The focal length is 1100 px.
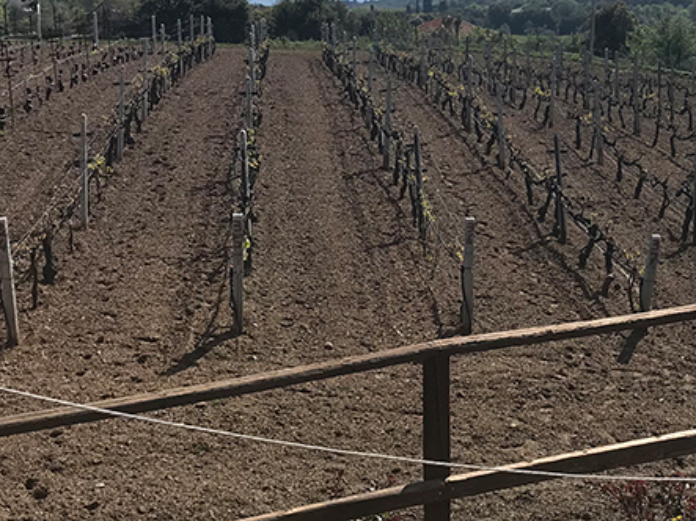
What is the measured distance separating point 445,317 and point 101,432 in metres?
4.57

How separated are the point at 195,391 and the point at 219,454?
5205 mm

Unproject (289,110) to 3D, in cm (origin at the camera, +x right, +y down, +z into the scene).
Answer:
(-143, -374, 2742)

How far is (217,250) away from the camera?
1437 cm

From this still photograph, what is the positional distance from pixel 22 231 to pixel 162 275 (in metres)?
2.73

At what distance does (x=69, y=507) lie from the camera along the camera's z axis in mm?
7422

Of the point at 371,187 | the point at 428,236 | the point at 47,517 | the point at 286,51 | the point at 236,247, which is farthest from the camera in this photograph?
the point at 286,51

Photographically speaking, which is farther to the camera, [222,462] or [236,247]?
[236,247]

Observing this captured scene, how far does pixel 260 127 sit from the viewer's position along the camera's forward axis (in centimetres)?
2447

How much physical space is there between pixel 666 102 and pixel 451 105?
10.3m

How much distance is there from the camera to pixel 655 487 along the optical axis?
293 inches

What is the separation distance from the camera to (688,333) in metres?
11.8

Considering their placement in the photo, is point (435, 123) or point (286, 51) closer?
point (435, 123)

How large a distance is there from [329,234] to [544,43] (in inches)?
2260

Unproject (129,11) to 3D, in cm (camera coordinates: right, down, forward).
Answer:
(-1325, -1520, 6790)

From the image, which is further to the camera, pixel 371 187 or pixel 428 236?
pixel 371 187

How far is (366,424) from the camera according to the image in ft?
29.4

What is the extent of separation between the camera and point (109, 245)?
14444 millimetres

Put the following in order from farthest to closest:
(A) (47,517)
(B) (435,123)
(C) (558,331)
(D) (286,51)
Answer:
(D) (286,51) → (B) (435,123) → (A) (47,517) → (C) (558,331)

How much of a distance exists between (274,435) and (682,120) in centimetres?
2414

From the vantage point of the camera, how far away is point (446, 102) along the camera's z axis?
2901 centimetres

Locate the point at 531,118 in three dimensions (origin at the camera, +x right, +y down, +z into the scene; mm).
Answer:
(4738, -3672, 27935)

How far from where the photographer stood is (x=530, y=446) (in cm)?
853
